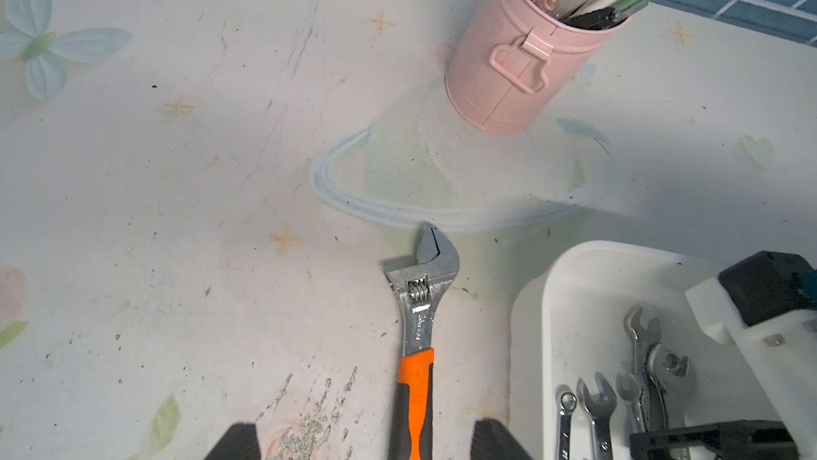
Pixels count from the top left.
Do the fingers need to come up or go down in the wrist cam's view to aim at the pink pen cup? Reply in plain English.
Looks like up.
On which side, left or right, of the fingers is the pink pen cup? Reply in plain English.
Right for the pink pen cup.
What about the adjustable wrench at [419, 283], within 100 mm of the jaw tips? Yes or no?
No
